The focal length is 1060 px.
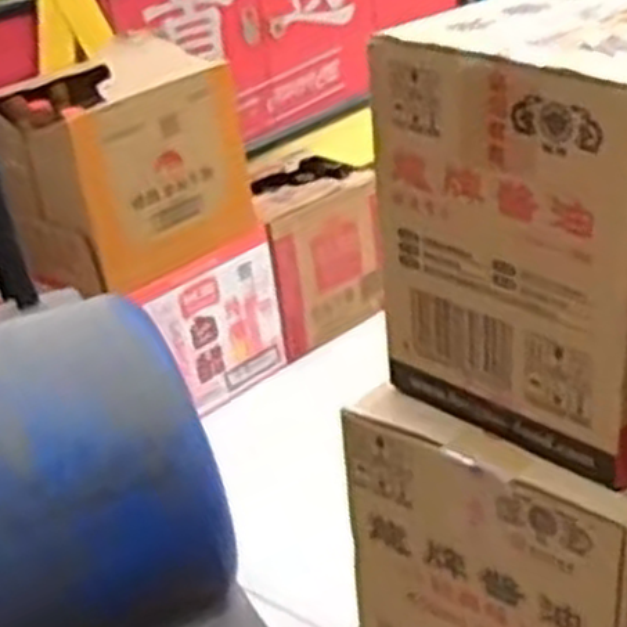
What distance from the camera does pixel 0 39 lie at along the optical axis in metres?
1.508

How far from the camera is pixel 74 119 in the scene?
4.533ft

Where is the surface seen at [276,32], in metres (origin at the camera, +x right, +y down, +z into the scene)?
(-0.062, -0.485, 1.887)

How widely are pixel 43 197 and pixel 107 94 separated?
184mm

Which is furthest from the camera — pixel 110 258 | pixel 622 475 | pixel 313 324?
pixel 313 324

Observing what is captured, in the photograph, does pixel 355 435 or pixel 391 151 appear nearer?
pixel 391 151

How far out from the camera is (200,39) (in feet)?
5.802

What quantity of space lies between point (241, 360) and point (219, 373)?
4.6cm

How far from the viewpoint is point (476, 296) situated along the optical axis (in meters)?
0.585

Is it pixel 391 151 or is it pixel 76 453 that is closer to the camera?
pixel 391 151

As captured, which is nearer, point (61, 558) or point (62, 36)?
point (61, 558)

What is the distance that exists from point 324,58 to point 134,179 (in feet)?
2.160

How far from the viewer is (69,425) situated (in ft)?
3.179

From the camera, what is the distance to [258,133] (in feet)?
6.278

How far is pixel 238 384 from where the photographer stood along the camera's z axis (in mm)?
1709

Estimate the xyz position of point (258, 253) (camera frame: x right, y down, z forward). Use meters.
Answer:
(-0.084, -0.091, 1.664)

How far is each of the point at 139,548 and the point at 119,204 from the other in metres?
0.582

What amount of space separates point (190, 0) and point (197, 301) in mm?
489

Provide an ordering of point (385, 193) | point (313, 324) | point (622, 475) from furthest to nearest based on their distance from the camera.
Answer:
point (313, 324)
point (385, 193)
point (622, 475)

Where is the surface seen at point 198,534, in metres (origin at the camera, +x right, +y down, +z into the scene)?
(-0.112, 0.217, 1.046)

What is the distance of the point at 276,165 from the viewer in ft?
6.261

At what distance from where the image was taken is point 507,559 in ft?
2.006

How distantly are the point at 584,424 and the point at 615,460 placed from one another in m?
0.026
